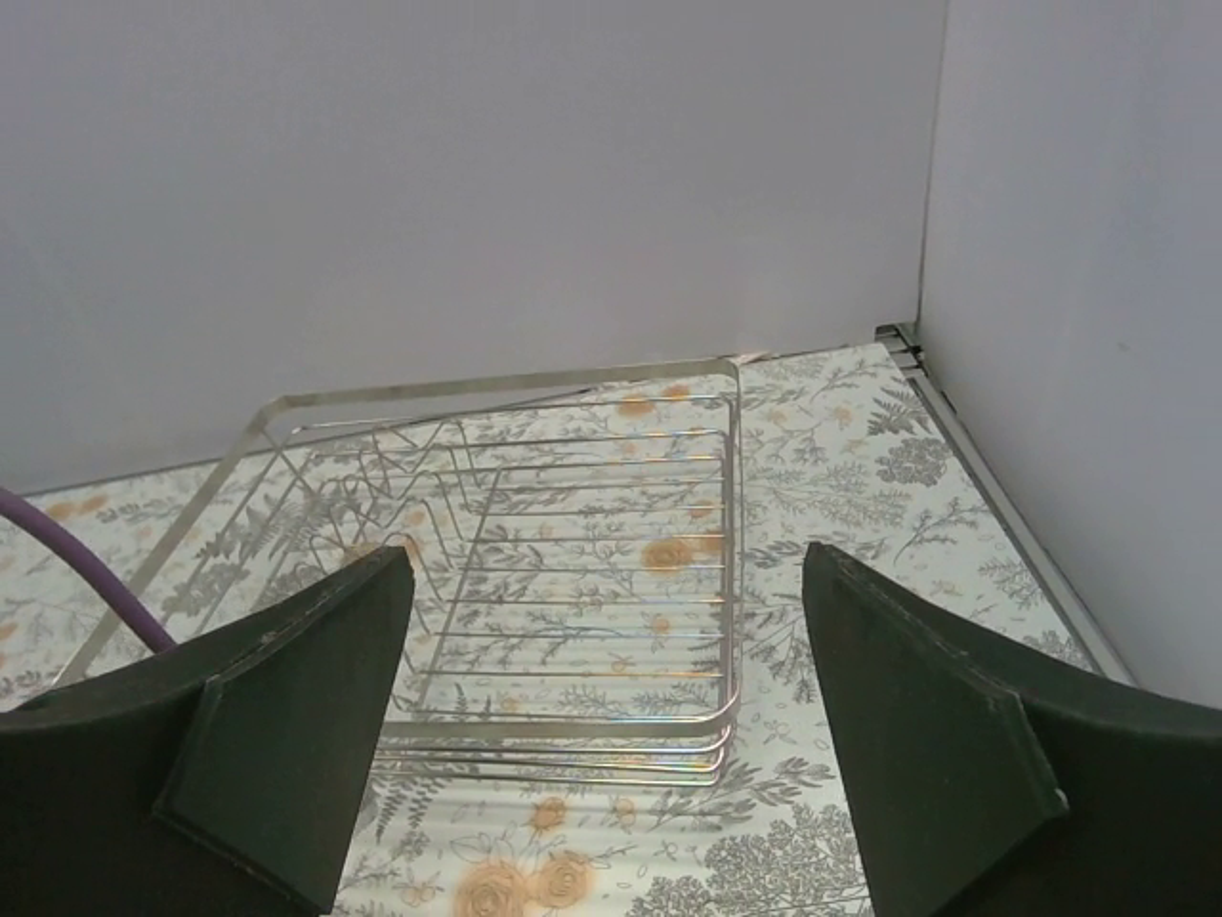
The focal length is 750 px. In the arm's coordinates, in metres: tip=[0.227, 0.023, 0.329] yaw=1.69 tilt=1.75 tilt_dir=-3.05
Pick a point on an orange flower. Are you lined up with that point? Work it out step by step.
Orange flower: at (493, 887)
Where the gripper would land if it went straight down: below the image
Offset right in the image ≈ -0.125 m
Offset up in the image ≈ 0.067 m
Image right, in the arm's axes = (cos(yaw), sin(yaw)) = (cos(1.69), sin(1.69)) = (-0.119, 0.993)
Image up, in the arm's axes = (-sin(yaw), cos(yaw)) = (-0.993, -0.119)
Move = offset right × image right + offset up × image up = -0.125 × (-0.119, 0.993) + 0.067 × (-0.993, -0.119) = (-0.052, -0.132) m
Goal = tip + move = (0.227, 0.023) + (-0.052, -0.132) = (0.175, -0.109) m
Length of the move = √((-0.052)² + (-0.132)²) = 0.142 m
Lined up (within 0.02 m)? 0.142 ≥ 0.02, so no
